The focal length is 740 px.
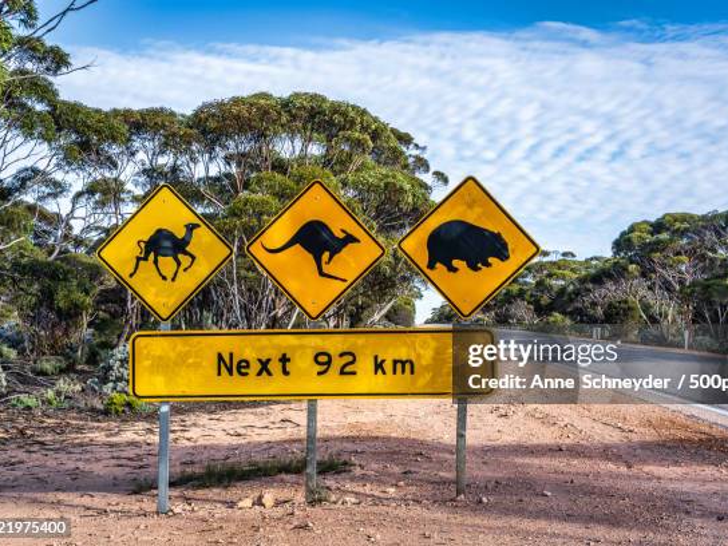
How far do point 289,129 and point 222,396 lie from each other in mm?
17990

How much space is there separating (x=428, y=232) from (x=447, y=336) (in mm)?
893

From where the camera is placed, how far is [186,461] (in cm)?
811

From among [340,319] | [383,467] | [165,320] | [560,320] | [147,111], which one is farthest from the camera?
[560,320]

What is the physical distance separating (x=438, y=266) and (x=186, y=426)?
6.51 metres

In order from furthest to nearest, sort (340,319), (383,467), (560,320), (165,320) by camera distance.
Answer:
(560,320)
(340,319)
(383,467)
(165,320)

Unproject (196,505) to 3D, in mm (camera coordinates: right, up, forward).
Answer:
(-1366, -1890, 6040)

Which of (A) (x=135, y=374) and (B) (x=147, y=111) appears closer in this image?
(A) (x=135, y=374)

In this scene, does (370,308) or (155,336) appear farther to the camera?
(370,308)

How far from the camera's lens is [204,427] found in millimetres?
11097

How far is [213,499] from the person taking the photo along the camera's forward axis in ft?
20.3

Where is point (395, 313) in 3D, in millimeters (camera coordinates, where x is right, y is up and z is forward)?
(1987, -2573, 46563)

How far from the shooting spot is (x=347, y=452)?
314 inches

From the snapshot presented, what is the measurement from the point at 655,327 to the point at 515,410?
36.3 metres

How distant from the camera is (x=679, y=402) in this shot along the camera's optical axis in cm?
1472

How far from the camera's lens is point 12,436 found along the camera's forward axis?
1020 cm

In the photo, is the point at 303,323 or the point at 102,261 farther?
the point at 303,323

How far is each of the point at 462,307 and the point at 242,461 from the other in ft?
10.6

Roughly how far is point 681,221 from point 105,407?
148 ft

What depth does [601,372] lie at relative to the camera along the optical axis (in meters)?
22.9

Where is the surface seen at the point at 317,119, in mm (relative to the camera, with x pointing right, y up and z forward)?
(-1481, 4922, 23753)

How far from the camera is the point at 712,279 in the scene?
1554 inches

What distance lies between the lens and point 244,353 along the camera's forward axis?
20.0ft
